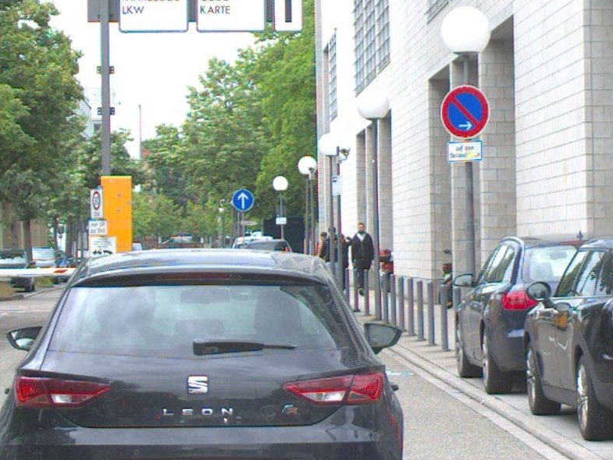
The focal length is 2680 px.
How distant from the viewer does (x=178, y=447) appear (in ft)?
34.5

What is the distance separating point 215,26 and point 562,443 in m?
20.6

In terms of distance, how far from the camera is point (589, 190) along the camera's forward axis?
35.6 meters

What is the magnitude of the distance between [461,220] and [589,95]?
21.5 meters

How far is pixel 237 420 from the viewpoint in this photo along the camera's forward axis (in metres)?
10.6

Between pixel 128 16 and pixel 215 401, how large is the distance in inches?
1152

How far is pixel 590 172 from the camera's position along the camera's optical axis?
3541cm

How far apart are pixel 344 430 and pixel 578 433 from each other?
9.46 metres

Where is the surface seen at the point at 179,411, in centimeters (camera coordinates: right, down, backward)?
(-50, 71, -1054)

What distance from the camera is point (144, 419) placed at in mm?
10583

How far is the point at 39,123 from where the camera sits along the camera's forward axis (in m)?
77.4

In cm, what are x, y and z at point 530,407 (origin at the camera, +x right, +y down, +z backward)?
(192, 151, -2286)

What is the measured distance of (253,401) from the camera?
34.7ft

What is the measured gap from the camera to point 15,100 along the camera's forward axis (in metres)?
77.8

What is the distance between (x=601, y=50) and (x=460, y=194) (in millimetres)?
22693

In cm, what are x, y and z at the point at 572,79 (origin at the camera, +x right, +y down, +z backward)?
(369, -207, -3707)

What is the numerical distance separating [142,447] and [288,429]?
23.0 inches

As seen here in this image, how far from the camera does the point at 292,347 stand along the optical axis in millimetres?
10581
